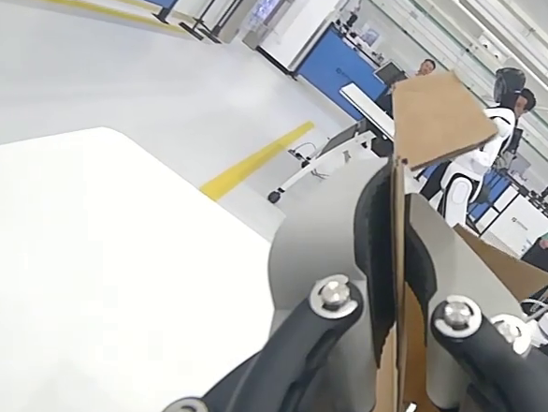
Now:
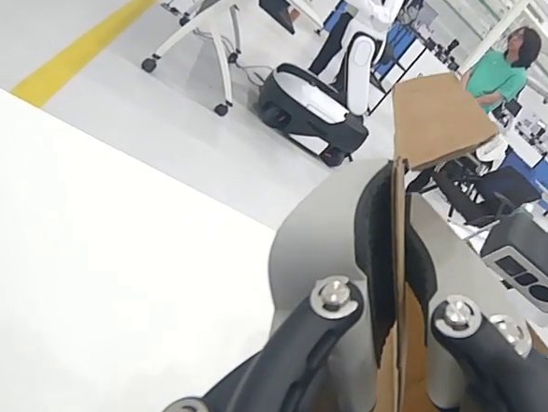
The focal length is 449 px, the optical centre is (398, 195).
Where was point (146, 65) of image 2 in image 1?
[271, 196]
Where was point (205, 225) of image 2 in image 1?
hidden
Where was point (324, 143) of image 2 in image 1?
hidden
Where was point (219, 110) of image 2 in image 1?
hidden
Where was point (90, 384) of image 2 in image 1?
hidden
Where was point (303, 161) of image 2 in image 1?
hidden
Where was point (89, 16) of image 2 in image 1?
[230, 156]
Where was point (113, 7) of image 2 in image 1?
[250, 150]
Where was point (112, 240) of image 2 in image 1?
[252, 302]
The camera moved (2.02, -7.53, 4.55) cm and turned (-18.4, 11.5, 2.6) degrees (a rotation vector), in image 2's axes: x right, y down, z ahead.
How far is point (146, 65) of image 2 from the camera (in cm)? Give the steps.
Match in image 1: (271, 196)
Lens distortion: too large to triangulate
Depth ≈ 209.9 cm
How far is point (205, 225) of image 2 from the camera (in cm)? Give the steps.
Match in image 1: hidden, so can't triangulate
Depth ≈ 58.2 cm
